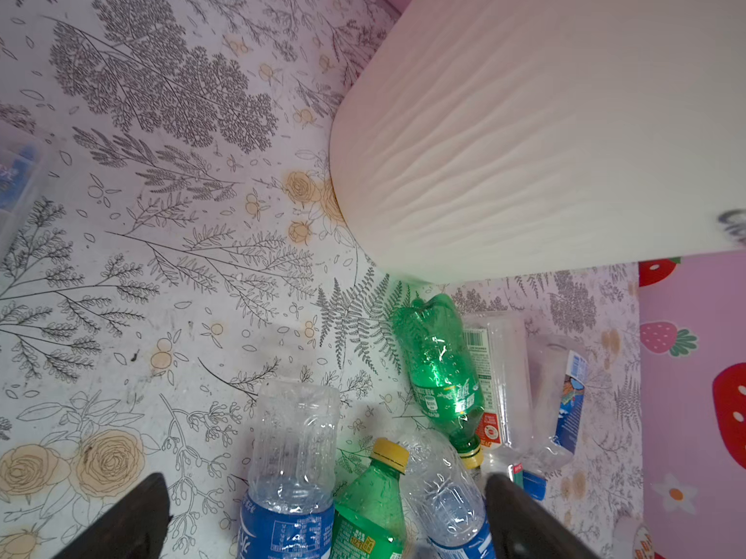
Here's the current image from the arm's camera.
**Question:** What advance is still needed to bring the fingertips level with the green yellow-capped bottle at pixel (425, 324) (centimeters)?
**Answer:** 20 centimeters.

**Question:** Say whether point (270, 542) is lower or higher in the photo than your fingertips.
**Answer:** Lower.

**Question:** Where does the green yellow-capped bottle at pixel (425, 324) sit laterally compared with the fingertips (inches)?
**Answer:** Right 4 inches.

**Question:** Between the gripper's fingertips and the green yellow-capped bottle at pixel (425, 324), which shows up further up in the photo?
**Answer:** The green yellow-capped bottle at pixel (425, 324).

